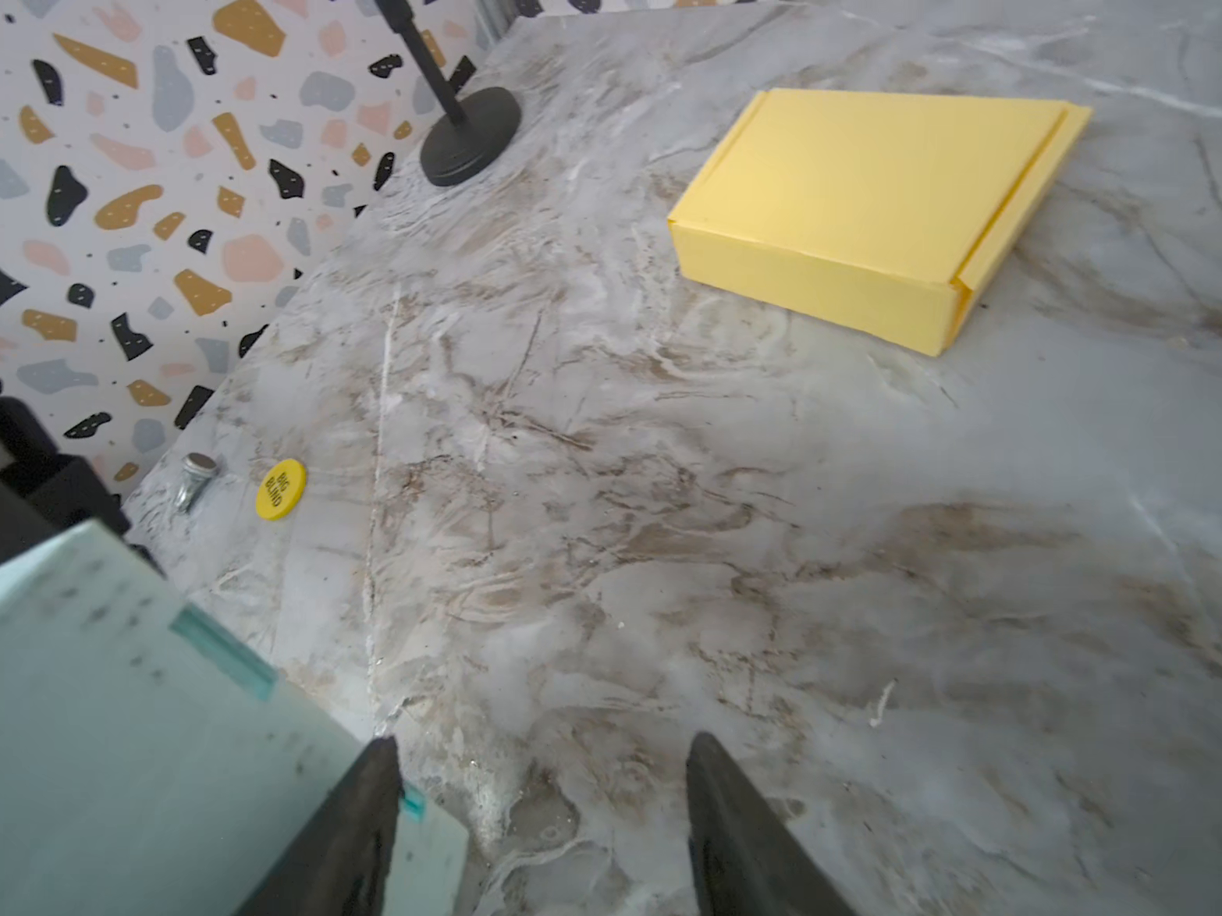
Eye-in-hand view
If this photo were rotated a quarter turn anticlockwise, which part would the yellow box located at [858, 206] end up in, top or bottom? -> top
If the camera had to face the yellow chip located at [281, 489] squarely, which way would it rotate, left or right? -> left
